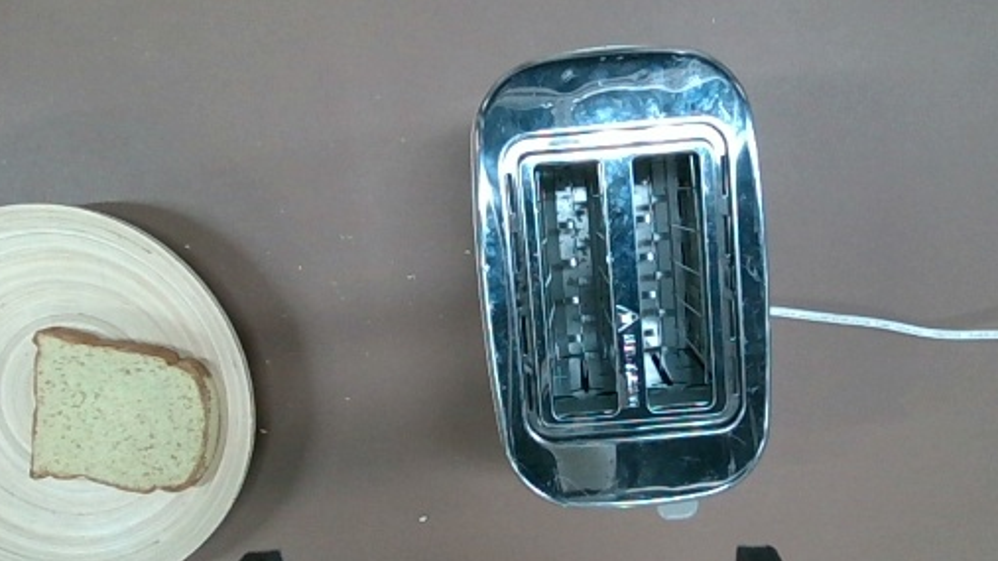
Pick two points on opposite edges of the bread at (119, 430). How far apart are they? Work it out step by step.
True size ≈ 11.2 cm
Opposite edges: (112, 484), (132, 343)
Size in pixels = √((132 - 112)² + (484 - 343)²) = 142 px
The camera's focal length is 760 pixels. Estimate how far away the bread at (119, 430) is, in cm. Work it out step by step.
Distance from the camera = focal length · true size / size in pixels = 760 · 11.2 / 142 = 59.9 cm
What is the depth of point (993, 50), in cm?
56.3
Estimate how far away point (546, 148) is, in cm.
39.4
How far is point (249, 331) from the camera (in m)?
0.598
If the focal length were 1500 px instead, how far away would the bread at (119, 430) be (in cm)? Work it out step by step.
Distance from the camera = focal length · true size / size in pixels = 1500 · 11.2 / 142 = 118.3 cm
